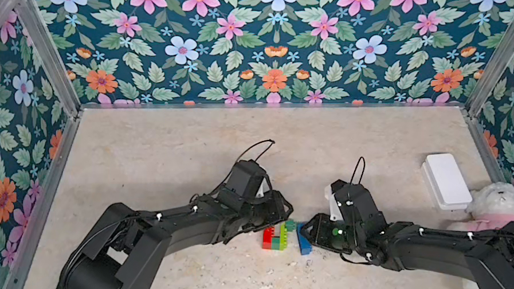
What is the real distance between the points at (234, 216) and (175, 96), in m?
0.611
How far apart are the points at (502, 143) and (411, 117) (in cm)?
24.5
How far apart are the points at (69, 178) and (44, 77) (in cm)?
28.5
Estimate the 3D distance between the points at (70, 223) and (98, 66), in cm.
43.2
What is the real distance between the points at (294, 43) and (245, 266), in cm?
57.6
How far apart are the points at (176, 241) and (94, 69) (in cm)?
75.2
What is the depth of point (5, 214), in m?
0.956
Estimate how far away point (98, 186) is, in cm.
105.8
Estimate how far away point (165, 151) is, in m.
1.121
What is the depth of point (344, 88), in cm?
121.8
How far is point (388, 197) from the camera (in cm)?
103.3
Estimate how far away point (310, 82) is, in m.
1.203
